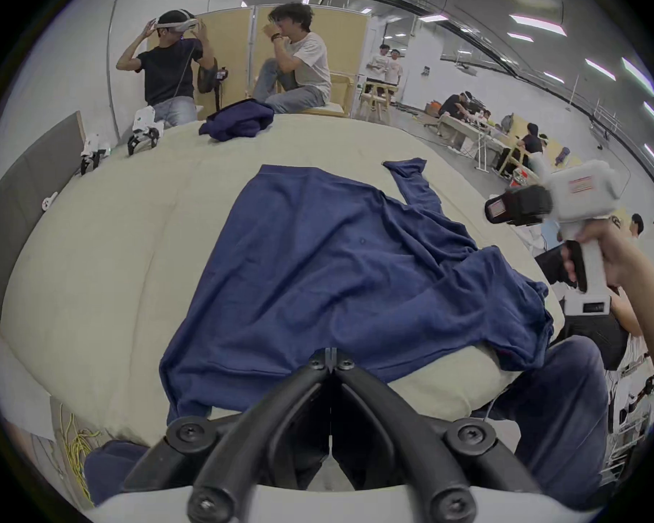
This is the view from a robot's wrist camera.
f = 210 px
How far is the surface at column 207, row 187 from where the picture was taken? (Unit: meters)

0.368 meters

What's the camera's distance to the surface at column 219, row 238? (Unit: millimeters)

277 millimeters

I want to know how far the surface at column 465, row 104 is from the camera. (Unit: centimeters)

273.2 centimeters

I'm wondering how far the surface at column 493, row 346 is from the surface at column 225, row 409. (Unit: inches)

13.7 inches

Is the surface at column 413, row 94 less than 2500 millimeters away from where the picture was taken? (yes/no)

No

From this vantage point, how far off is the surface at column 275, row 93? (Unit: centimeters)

102.4 centimeters

